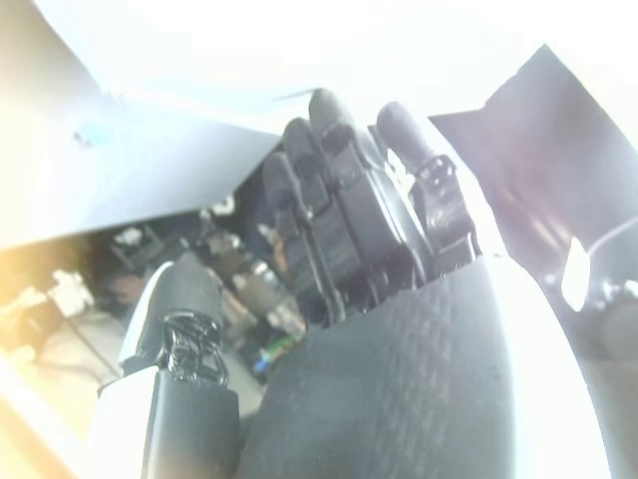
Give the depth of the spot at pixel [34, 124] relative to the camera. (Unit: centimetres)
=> 28.1 centimeters
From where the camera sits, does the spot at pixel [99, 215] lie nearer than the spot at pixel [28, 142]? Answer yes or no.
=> no
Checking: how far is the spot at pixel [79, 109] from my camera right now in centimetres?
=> 30.4 centimeters
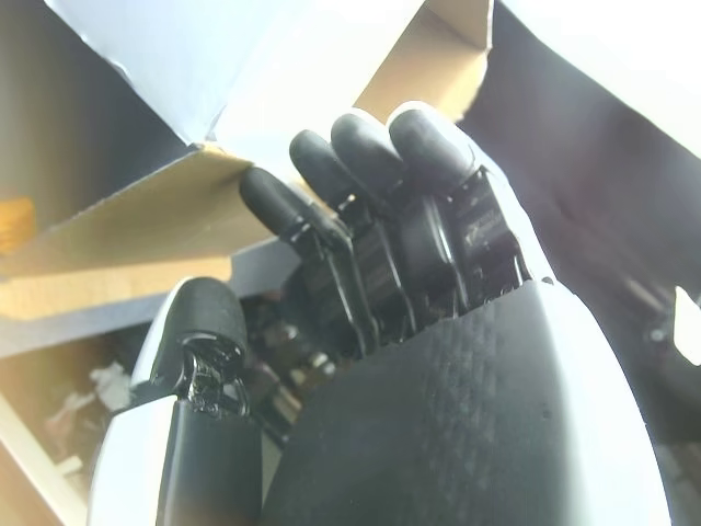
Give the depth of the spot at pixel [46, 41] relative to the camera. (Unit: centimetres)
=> 19.4 centimeters
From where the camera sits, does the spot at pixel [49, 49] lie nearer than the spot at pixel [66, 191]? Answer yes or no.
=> yes
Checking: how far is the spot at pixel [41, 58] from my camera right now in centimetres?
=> 19.9 centimeters
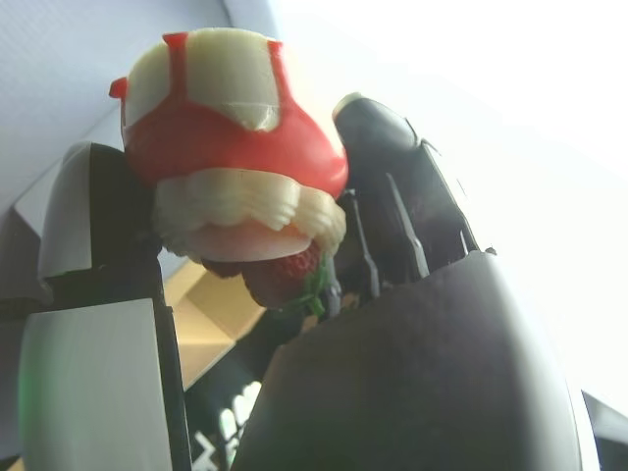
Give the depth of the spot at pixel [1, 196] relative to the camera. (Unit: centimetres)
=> 25.1 centimeters
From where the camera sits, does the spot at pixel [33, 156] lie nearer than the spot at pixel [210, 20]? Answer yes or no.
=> yes
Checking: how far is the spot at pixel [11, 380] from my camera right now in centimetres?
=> 36.5 centimeters
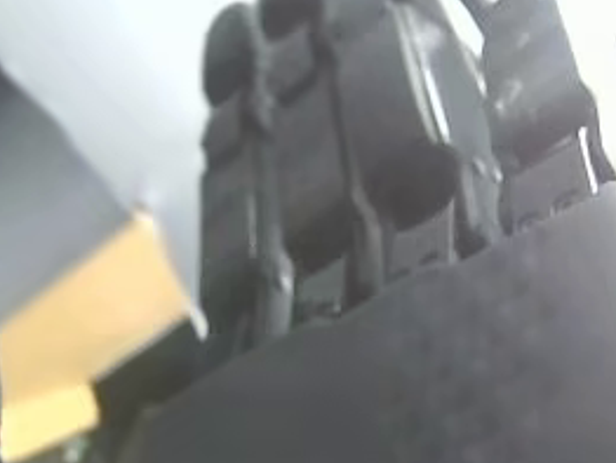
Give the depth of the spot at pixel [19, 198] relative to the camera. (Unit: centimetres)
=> 53.0 centimeters
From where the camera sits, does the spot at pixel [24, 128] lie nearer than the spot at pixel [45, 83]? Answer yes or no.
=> no
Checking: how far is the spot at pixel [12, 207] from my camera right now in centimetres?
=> 53.4 centimeters
